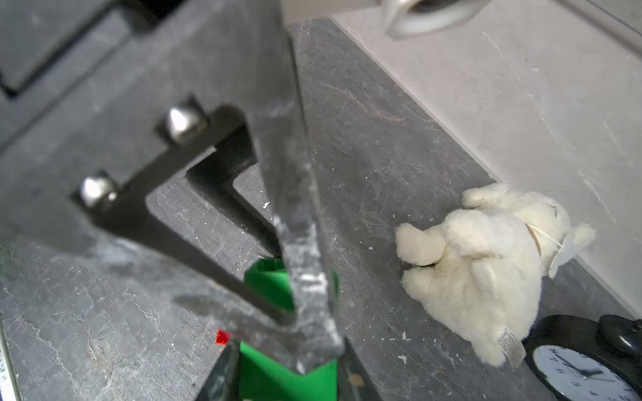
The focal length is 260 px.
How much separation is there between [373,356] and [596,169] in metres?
0.424

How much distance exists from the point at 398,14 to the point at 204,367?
13.01 inches

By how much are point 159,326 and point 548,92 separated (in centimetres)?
61.9

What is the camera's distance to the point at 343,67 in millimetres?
550

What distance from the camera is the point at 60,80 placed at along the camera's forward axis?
42mm

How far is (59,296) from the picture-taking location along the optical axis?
259mm

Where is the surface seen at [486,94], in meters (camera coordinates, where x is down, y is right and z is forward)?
(-0.174, 0.288, 0.493)

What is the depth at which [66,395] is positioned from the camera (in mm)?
228

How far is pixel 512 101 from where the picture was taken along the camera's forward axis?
1.545 ft

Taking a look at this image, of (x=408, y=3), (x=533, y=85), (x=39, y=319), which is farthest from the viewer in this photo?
(x=533, y=85)

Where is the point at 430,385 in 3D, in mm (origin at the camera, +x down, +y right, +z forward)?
(210, 130, 329)

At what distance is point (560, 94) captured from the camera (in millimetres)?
425

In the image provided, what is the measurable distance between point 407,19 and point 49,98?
9.3cm

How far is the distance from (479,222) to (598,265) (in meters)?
0.352

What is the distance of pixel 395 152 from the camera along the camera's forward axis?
48.1 cm

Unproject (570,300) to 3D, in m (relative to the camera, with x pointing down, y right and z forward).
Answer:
(0.143, 0.378, 0.442)

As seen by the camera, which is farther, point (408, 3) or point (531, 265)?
point (531, 265)

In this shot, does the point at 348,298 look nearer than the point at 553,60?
Yes

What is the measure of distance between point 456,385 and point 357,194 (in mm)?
261

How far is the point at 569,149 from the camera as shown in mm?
447

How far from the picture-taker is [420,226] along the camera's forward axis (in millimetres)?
427

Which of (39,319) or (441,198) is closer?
(39,319)

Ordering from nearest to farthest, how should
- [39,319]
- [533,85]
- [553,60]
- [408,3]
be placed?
[408,3] → [39,319] → [553,60] → [533,85]
